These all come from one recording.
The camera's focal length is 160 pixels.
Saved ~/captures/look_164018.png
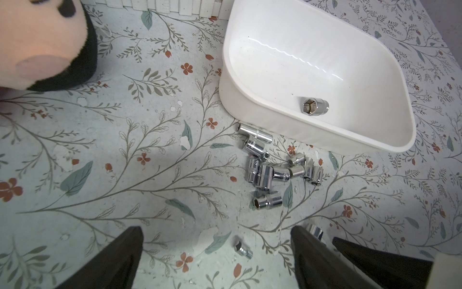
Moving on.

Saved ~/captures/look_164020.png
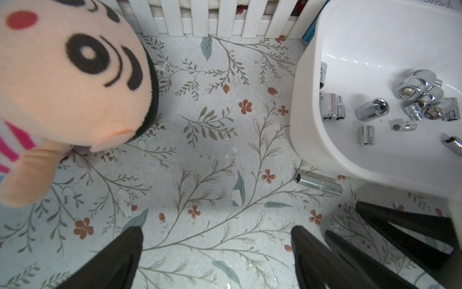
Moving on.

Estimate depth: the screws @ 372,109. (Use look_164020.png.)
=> approximately 177 millimetres
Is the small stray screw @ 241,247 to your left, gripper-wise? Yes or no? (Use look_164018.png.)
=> no
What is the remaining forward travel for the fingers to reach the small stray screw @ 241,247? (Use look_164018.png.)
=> approximately 40 millimetres
